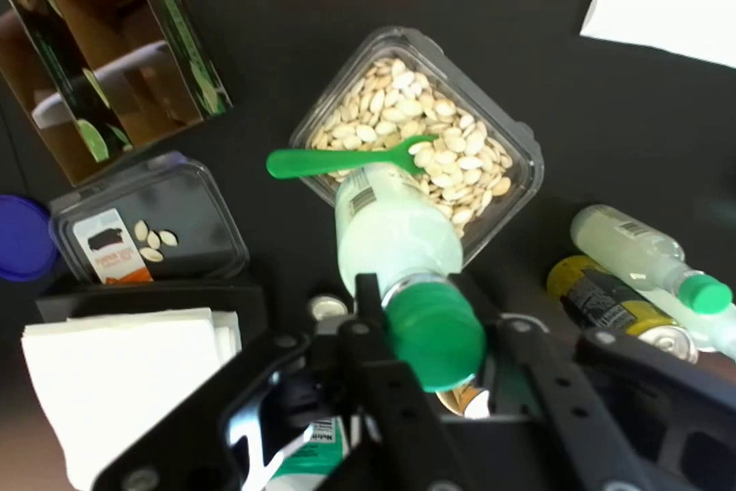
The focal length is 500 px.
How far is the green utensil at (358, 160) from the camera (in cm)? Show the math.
Real size: about 12.5 cm
Edges: (267, 170), (412, 155)
Size in the image = sqrt((412 - 267)^2 + (170 - 155)^2) = 146 px
Depth = focal length * real size / size in the image = 500 * 12.5 / 146 = 42.8 cm
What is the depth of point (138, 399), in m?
0.46
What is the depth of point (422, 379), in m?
0.14
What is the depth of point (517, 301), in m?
0.52
